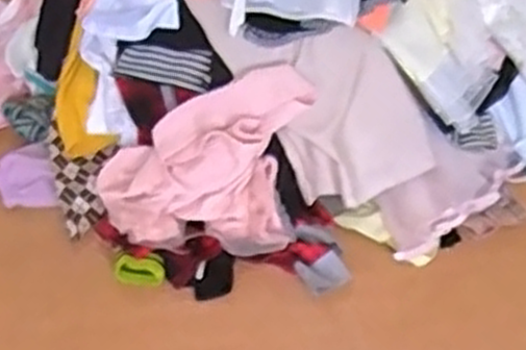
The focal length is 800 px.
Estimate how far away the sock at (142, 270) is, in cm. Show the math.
Endpoints: (113, 269), (165, 270)
Real span ≈ 7.2 cm
Apparent span = sqrt((165 - 113)^2 + (270 - 269)^2) = 52 px
Distance from the camera = focal length * real span / apparent span = 800 * 7.2 / 52 = 110.8 cm
